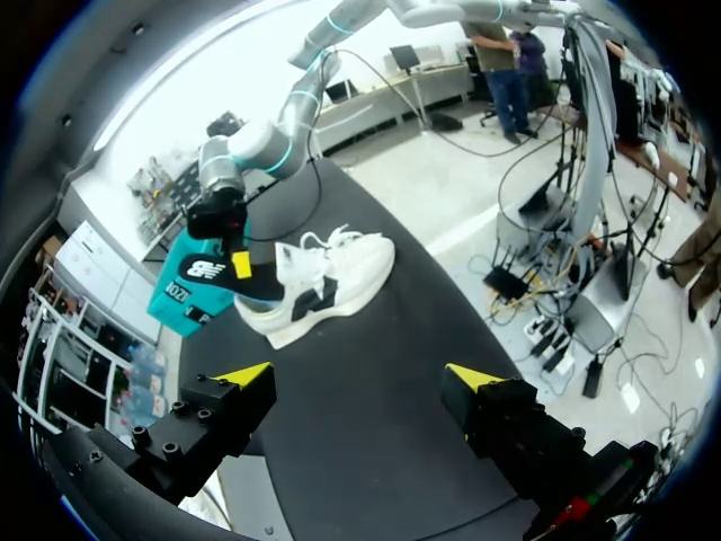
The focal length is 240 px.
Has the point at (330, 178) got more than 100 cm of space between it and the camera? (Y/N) N
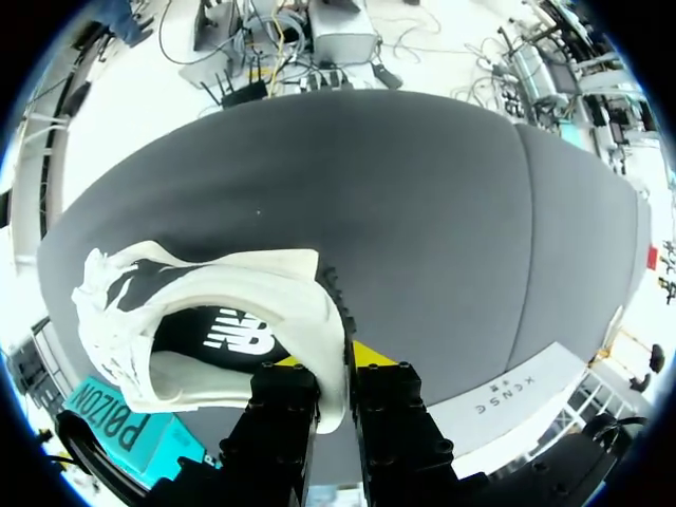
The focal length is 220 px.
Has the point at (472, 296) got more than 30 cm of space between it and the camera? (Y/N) N
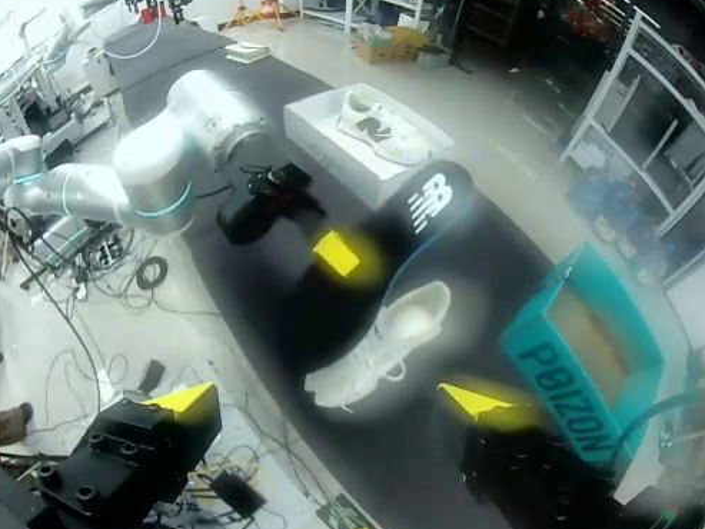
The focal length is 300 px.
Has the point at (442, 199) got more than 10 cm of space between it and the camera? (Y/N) Y
